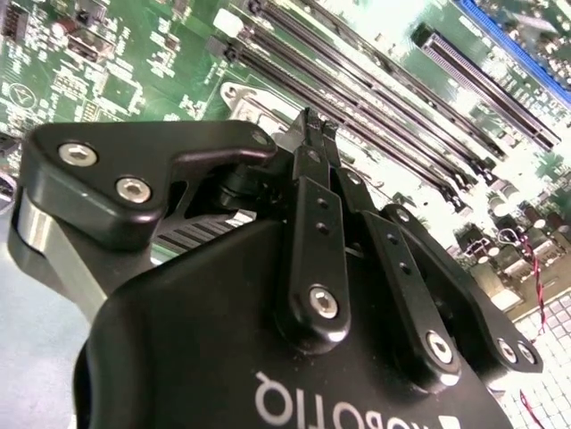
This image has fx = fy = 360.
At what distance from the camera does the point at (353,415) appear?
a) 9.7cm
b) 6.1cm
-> b
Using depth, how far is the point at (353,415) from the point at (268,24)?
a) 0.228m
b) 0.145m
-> b
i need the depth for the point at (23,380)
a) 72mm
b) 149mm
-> b
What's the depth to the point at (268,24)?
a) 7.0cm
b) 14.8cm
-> b
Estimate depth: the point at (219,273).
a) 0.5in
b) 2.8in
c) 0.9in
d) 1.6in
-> b
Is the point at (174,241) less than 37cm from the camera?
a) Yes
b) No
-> a
